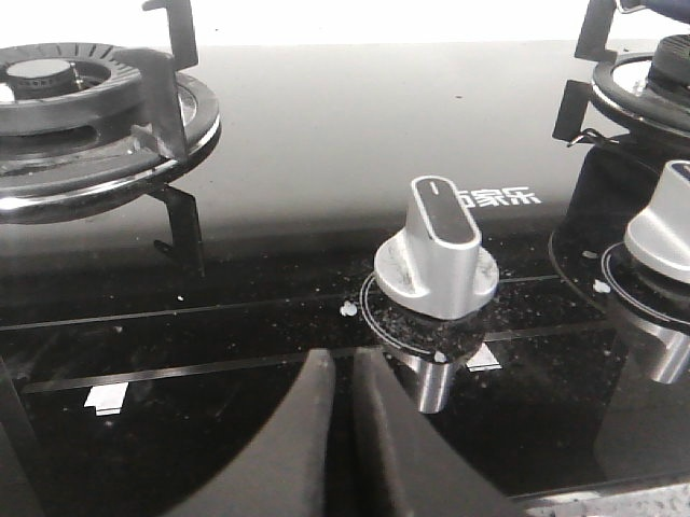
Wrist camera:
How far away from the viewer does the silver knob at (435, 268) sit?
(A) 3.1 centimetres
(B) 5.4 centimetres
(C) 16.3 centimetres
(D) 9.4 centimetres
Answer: C
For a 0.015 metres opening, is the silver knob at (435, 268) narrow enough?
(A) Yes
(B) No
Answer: B
